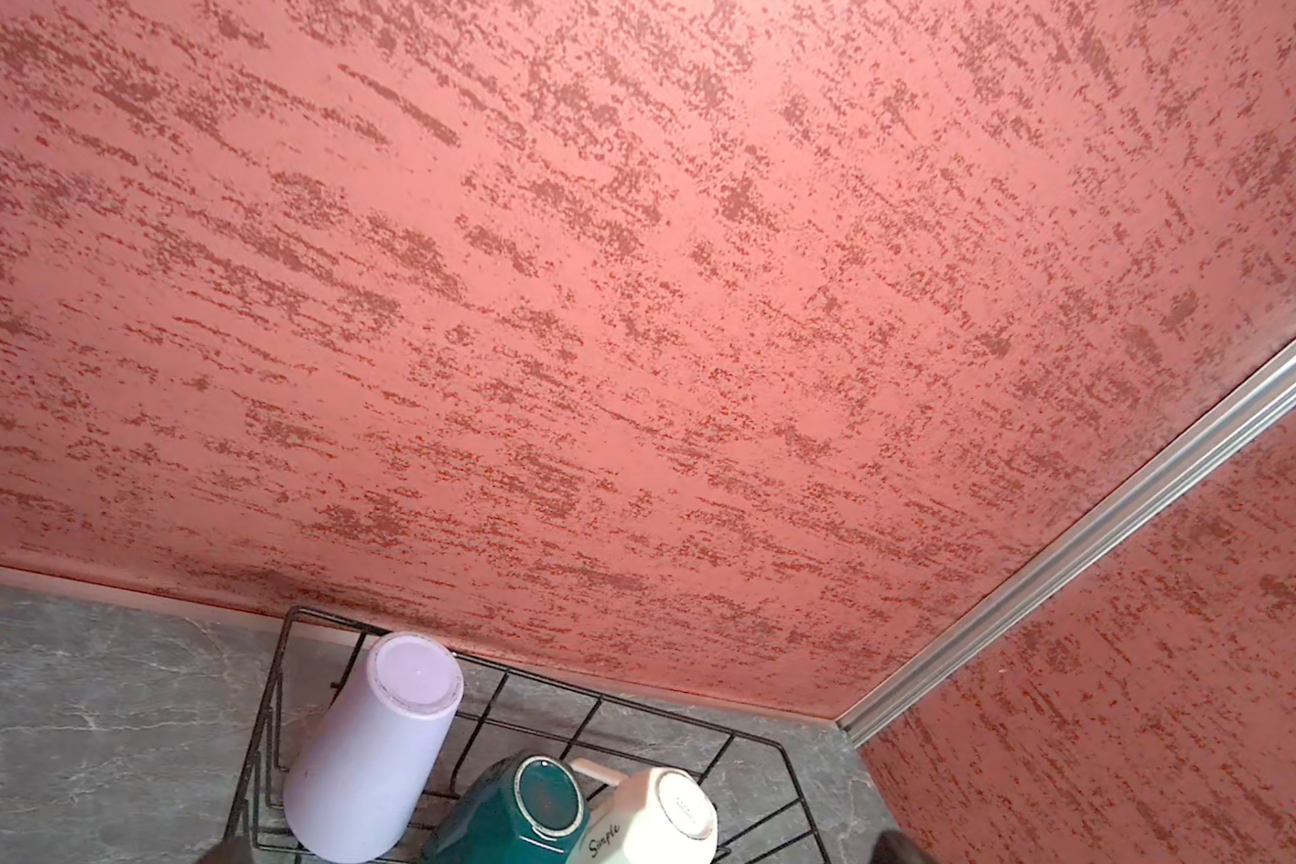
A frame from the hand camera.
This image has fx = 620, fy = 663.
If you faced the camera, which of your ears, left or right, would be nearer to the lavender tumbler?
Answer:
Right.
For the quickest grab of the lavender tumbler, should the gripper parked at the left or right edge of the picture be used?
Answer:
Left.
